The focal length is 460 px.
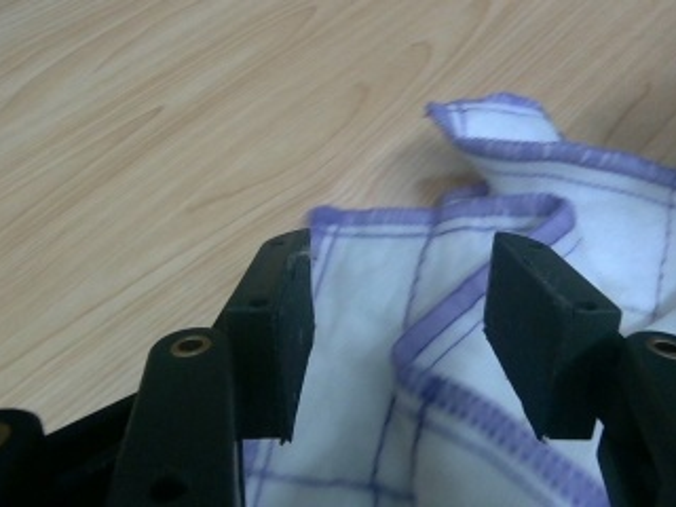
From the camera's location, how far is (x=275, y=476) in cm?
13.8

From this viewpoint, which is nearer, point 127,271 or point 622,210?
point 622,210

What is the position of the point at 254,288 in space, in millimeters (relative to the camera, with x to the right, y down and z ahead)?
(-14, 6, 80)

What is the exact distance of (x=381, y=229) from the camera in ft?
0.567

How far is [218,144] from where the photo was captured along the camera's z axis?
7.99 inches

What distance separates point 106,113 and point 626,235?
0.729 feet

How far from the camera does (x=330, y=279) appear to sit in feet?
0.545

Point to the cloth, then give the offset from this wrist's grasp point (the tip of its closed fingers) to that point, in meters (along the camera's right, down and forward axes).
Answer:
(408,317), offset (0.009, 0.014, 0.040)

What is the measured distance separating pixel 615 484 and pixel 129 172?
0.199 metres

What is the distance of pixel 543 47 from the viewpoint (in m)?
0.218

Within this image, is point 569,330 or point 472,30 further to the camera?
point 472,30

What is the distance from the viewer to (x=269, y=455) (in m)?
0.141

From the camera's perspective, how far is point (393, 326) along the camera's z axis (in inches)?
6.14

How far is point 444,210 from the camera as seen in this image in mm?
163

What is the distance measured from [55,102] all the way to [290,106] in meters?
0.114

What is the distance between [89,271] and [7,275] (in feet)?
0.105

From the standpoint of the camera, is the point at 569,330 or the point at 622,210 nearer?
the point at 569,330

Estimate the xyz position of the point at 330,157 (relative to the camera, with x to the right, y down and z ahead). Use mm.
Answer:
(-3, -41, 195)
